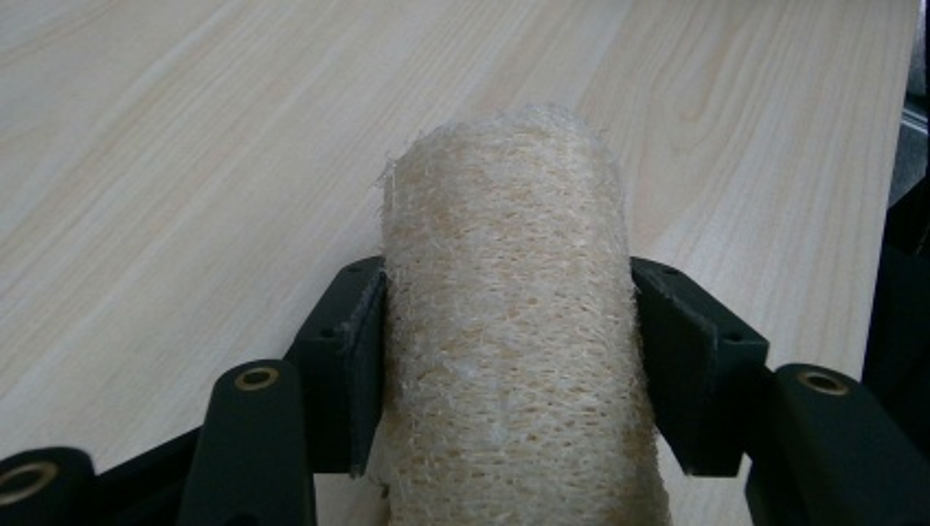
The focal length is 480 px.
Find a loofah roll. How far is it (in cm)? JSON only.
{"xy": [518, 437], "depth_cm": 5.9}
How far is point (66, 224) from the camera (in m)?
0.127
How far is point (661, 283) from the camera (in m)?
0.081
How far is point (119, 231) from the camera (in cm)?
12.8
